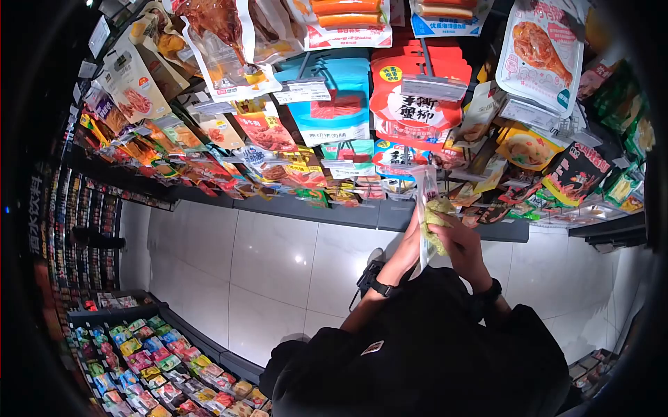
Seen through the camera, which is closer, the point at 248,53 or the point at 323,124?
the point at 248,53

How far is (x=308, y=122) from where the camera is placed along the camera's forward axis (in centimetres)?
45.1

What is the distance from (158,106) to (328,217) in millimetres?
1255

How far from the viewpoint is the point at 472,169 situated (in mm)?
685

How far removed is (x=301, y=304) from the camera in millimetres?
1562

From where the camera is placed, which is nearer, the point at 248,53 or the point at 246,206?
the point at 248,53

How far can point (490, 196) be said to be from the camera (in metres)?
0.798

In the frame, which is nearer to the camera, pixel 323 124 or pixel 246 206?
pixel 323 124

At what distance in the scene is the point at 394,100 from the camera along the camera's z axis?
1.233 feet

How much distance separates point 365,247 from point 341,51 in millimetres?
1435

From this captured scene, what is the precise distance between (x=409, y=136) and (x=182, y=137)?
2.333 feet

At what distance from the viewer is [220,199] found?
5.739ft

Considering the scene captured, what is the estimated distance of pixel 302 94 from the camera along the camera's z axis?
0.273 m

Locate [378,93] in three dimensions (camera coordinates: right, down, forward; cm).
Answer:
(7.7, -20.6, 37.3)

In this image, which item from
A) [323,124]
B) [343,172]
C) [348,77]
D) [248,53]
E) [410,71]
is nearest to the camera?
[248,53]

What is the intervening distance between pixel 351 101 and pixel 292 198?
1.173 metres

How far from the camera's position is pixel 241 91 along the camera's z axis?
0.859 feet

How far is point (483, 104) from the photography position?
0.974ft

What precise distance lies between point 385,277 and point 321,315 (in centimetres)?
134.3

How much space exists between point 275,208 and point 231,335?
4.572 feet

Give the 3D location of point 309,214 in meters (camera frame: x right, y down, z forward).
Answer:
(-0.210, 0.103, 1.495)

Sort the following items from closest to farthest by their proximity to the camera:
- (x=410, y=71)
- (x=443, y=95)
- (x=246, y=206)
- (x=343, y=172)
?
(x=443, y=95)
(x=410, y=71)
(x=343, y=172)
(x=246, y=206)

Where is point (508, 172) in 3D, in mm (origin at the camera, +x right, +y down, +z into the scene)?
(630, -102, 609)
